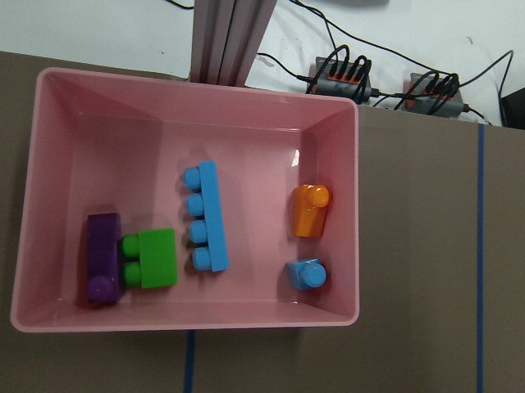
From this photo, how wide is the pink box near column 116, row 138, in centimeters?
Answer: about 32.2 cm
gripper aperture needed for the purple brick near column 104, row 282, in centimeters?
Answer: about 3.3 cm
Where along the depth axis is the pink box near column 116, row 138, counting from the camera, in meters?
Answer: about 0.461 m
